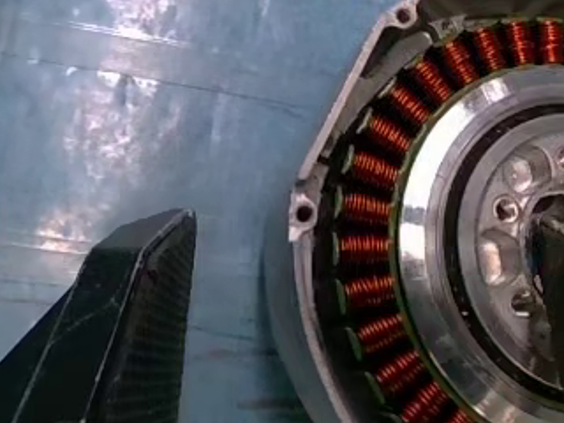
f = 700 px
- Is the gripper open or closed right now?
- The gripper looks open, with a wide gap between its dark fingers.
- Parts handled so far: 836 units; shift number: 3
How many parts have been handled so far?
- So far, 836 units have been handled.
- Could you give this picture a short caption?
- Motor stator with copper coils on a blue surface
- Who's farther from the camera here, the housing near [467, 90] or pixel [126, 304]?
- the housing near [467, 90]
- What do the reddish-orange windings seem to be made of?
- They seem to be made of copper wire.
